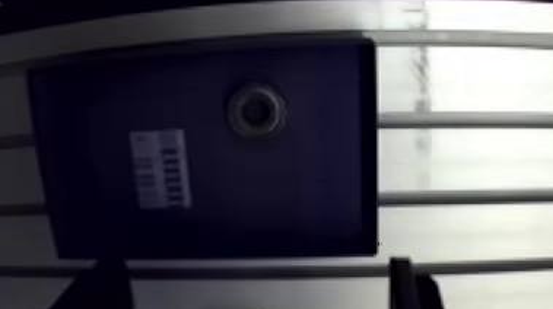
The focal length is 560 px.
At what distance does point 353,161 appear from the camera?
33.4cm

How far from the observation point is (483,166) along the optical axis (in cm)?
33.0

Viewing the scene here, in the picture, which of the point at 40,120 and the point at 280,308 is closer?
the point at 40,120

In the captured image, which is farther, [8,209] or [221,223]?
[8,209]

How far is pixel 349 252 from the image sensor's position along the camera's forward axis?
0.331 m

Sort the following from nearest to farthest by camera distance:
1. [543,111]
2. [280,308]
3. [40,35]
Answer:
1. [543,111]
2. [40,35]
3. [280,308]

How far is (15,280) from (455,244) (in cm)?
32.9

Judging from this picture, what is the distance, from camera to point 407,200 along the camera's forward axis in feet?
1.138

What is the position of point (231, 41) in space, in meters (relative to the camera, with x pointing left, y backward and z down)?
(0.028, -0.327, -0.067)

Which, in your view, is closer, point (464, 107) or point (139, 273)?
point (464, 107)

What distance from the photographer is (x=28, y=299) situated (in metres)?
0.399

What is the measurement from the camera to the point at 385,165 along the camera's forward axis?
1.109 ft

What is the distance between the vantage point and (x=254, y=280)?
1.216 feet

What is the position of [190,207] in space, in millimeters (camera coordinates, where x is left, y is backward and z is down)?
(55, -354, 33)

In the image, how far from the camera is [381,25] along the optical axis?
31.7cm

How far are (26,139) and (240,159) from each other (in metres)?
0.158

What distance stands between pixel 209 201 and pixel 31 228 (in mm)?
144

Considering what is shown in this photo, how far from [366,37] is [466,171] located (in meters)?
0.103

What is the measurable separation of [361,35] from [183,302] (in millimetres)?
216

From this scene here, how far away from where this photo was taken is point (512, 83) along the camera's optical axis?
31.4cm

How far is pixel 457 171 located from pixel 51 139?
0.252 meters

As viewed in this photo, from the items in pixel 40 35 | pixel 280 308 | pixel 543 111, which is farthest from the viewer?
pixel 280 308

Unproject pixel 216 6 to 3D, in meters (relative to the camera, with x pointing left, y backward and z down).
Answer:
(0.037, -0.326, -0.088)
